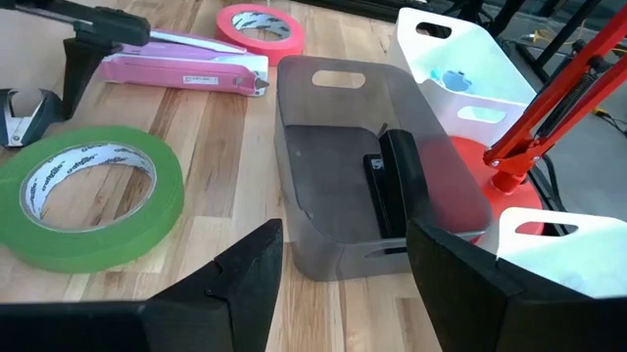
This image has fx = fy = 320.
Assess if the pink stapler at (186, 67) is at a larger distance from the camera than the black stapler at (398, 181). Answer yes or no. Yes.
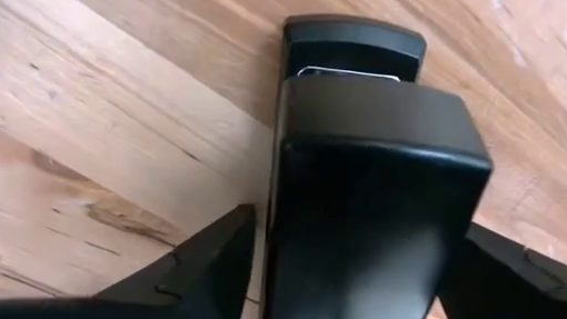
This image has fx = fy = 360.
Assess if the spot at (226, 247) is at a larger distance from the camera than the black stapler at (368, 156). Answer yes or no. Yes.
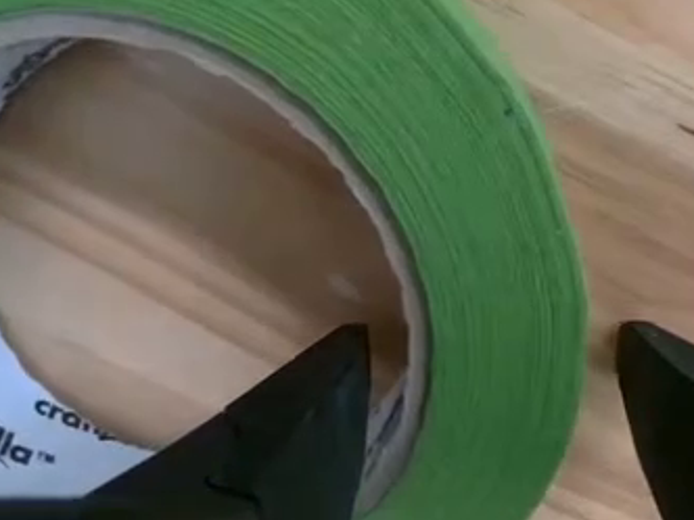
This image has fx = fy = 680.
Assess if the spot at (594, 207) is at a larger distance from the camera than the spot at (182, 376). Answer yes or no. No.
